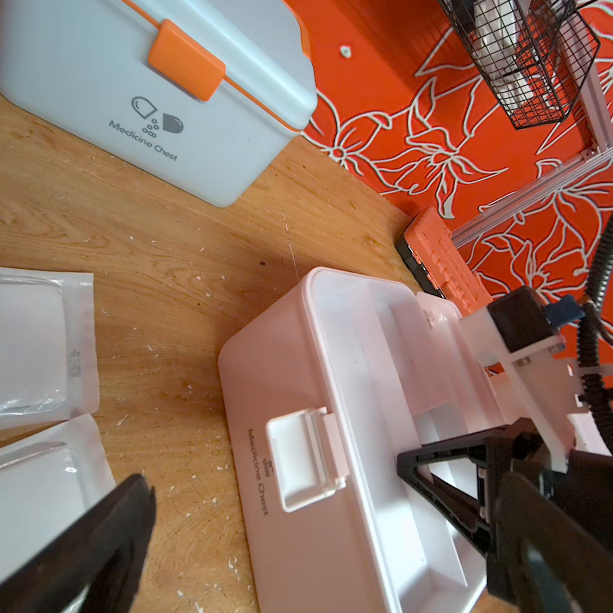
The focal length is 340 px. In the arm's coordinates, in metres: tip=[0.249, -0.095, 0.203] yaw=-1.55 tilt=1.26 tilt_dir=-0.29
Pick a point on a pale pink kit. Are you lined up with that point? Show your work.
Pale pink kit: pixel (292, 557)
Spot straight below the gripper: (111, 540)
Gap right in the picture ≈ 0.099 m
Gap up in the picture ≈ -0.006 m
Picture right, in the arm's axes = (cos(yaw), sin(yaw)) = (cos(-1.55), sin(-1.55)) = (0.021, -1.000)
Picture up, in the arm's axes = (-sin(yaw), cos(yaw)) = (1.000, 0.021)
Move = gap right * picture right + gap up * picture up = 0.099 * (0.021, -1.000) + (-0.006) * (1.000, 0.021) = (-0.004, -0.099) m
New position = tip + move = (0.249, -0.095) + (-0.004, -0.099) = (0.245, -0.194) m
Length of the move = sqrt((-0.004)^2 + (-0.099)^2) = 0.099 m
Lined up (within 0.02 m)? 0.099 >= 0.02, so no
